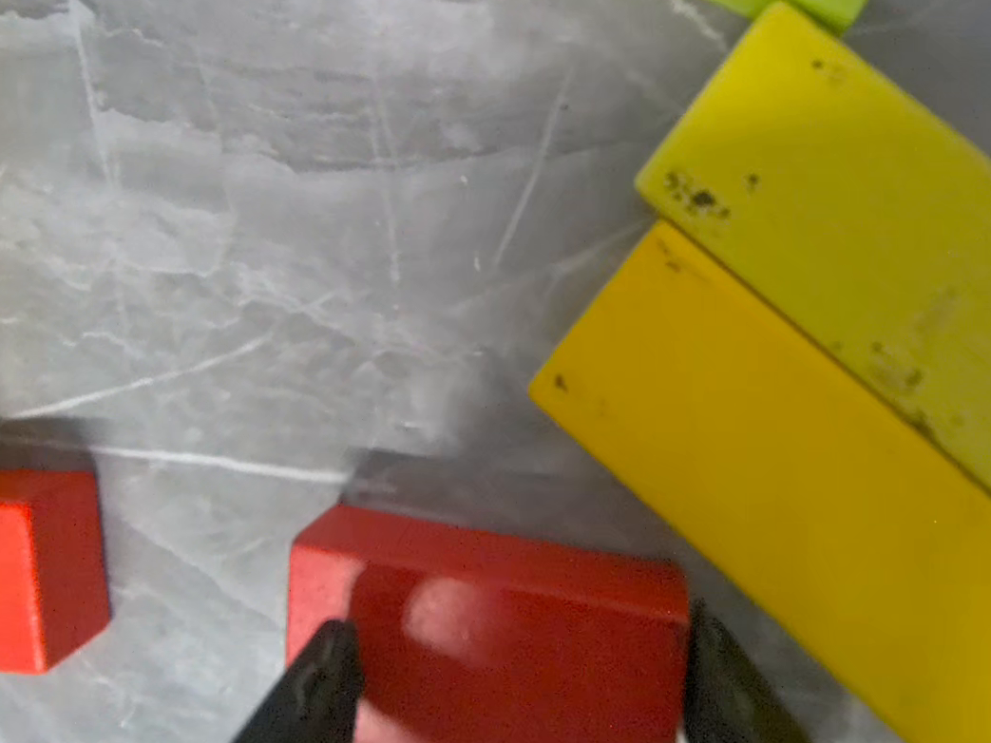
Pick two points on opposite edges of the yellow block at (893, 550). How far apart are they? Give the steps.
True span ≈ 2.9 cm
Opposite edges: (806, 646), (964, 474)
Span in pixels = sqrt((964 - 806)^2 + (646 - 474)^2) = 234 px
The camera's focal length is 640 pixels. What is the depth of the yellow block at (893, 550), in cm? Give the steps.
Distance from the camera = focal length * true span / span in pixels = 640 * 2.9 / 234 = 7.9 cm
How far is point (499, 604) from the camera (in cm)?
9.1
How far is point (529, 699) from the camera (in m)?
0.09
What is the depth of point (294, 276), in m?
0.11
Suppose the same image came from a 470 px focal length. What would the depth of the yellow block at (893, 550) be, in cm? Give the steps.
Distance from the camera = focal length * true span / span in pixels = 470 * 2.9 / 234 = 5.8 cm
